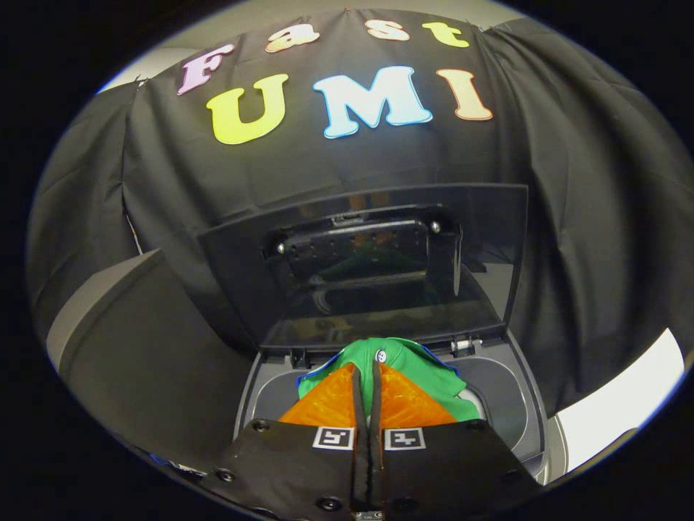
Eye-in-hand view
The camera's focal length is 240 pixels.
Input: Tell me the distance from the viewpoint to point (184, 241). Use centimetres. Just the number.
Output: 76.3
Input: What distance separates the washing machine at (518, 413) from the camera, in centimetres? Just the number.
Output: 15.3
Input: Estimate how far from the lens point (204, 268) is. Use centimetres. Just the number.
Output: 80.3
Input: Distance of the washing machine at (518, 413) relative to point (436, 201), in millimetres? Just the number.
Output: 281
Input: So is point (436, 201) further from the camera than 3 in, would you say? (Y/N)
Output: Y.
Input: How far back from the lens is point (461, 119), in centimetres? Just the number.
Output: 61.3
